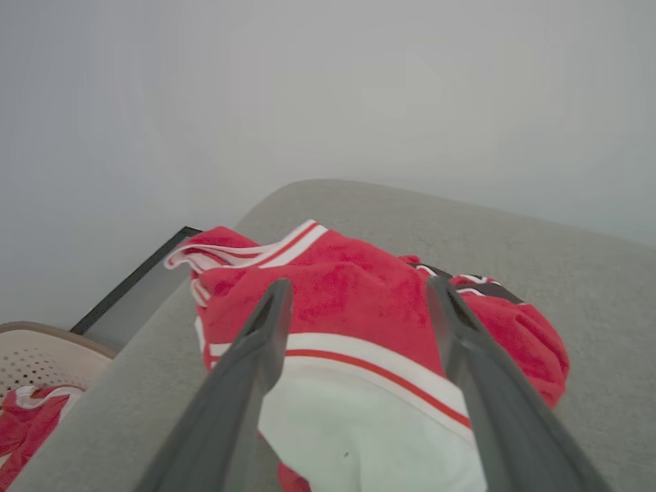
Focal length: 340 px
### what is distance of the point at (429, 375) to the camera
A rough figure will do.
146 millimetres.

### Is the point at (646, 468) or is the point at (654, 163) the farther one from the camera?
It's the point at (654, 163).

### If I'm looking through this camera, how far away is the point at (257, 348)? A rough figure will do.
About 78 millimetres from the camera.

### Estimate how far the point at (429, 375) lies from the point at (654, 163) in the physical scene. A rough figure will do.
Looks like 483 millimetres.

### Give the depth of the point at (348, 262) relative to the camera. A rough figure will do.
Depth: 188 millimetres.

### How far from the camera would you say the point at (11, 89) is? A rough figure will do.
The camera is 445 millimetres from the point at (11, 89).

